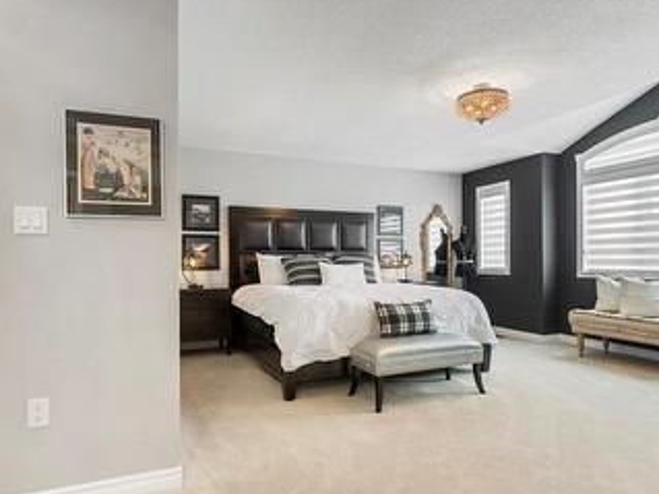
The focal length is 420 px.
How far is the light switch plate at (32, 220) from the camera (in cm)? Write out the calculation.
Opposite edges: (13, 220), (48, 220)
Physical size ~ 15.1 cm
Size in the image = 48 - 13 = 35 px
Depth = focal length * physical size / size in the image = 420 * 15.1 / 35 = 181.2 cm
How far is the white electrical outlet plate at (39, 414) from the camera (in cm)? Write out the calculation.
Opposite edges: (38, 397), (38, 428)
Physical size ~ 13.5 cm
Size in the image = 428 - 397 = 31 px
Depth = focal length * physical size / size in the image = 420 * 13.5 / 31 = 182.9 cm
